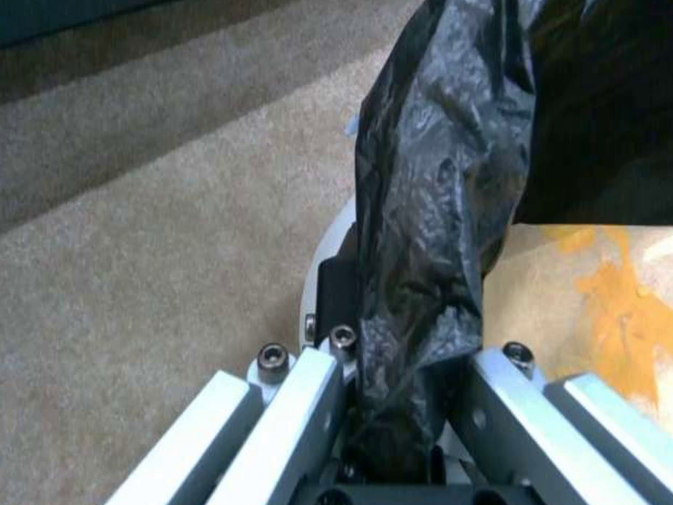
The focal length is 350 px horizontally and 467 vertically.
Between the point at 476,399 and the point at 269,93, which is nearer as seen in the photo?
the point at 476,399

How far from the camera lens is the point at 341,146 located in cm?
54.9

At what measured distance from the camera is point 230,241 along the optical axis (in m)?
0.45

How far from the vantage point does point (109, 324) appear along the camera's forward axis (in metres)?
0.39

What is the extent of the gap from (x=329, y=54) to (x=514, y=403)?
593 millimetres

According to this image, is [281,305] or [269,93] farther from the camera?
[269,93]

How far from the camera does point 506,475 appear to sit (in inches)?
3.02

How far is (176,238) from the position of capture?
0.43m

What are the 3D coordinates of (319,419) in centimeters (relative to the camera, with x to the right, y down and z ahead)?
(-0.4, 2.8, 7.9)

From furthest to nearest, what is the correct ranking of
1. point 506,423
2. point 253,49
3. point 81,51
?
point 253,49, point 81,51, point 506,423

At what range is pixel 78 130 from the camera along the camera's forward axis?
43.8 cm

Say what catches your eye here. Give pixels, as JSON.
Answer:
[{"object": "crinkled black bag", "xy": [439, 172]}]

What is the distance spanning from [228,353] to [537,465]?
388 mm

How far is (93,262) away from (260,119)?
0.26m

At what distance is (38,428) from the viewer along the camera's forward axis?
1.125 ft

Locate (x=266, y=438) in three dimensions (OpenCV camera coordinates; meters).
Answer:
(-0.014, 0.027, 0.069)

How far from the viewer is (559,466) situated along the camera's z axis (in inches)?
2.49

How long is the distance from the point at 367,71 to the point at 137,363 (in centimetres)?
48.2
